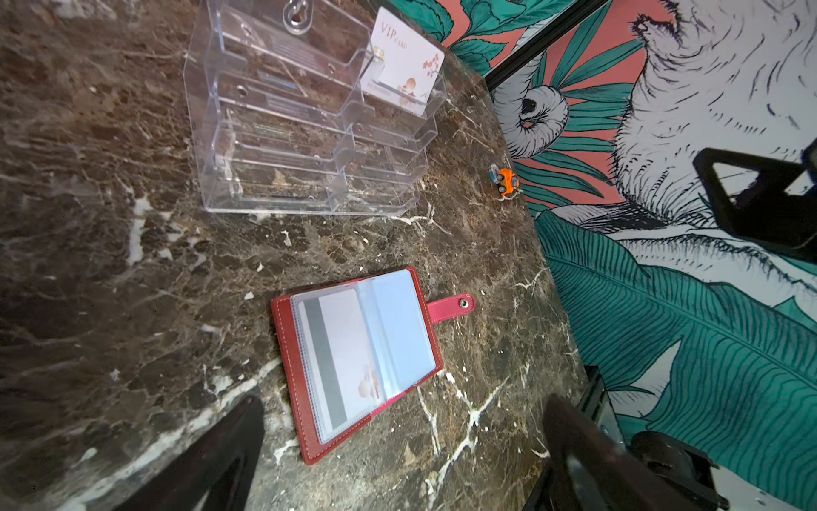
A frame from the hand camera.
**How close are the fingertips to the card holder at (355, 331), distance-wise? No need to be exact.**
Around 0.15 metres, I'd say.

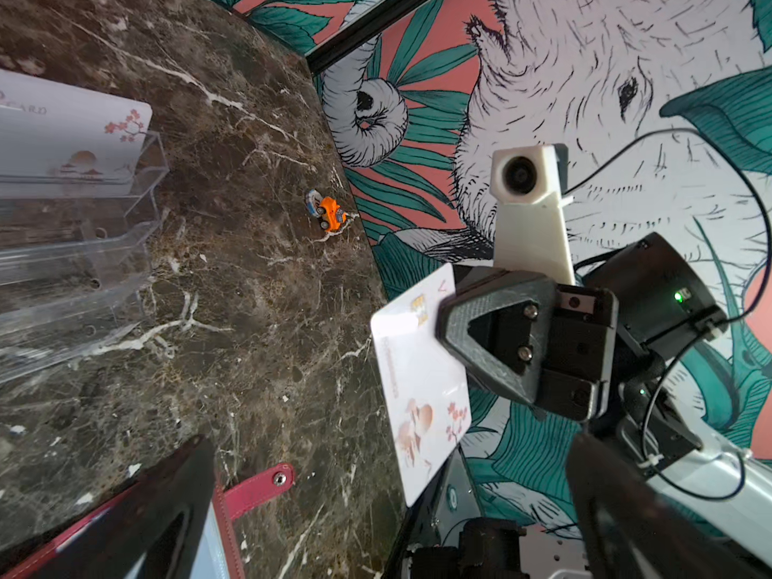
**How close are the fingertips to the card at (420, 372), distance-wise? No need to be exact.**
Around 0.06 metres, I'd say.

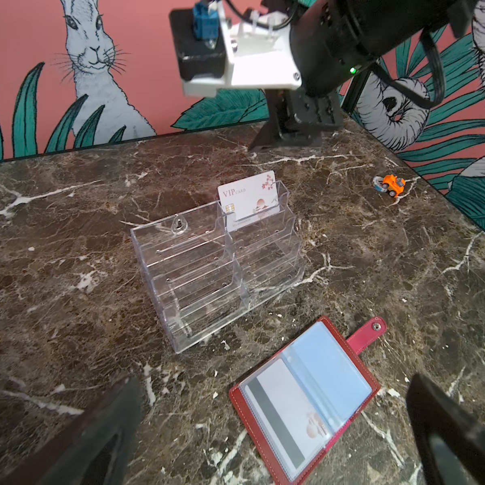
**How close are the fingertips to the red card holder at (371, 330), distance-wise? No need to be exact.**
Around 0.30 metres, I'd say.

